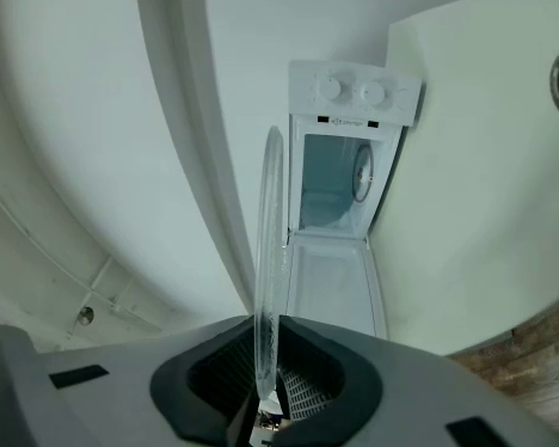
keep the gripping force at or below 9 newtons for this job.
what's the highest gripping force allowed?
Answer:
the highest gripping force allowed is 9 newtons.
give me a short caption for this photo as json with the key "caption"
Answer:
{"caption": "a gripper holding a clear disc near an open white microwave"}
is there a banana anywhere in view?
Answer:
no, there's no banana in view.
So how far is the spot at pixel column 252, row 230 from the microwave at column 341, row 176? Give it in millimeters.
Answer:
689 mm.
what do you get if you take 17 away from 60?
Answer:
you get 43
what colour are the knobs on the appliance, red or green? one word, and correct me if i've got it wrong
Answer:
white
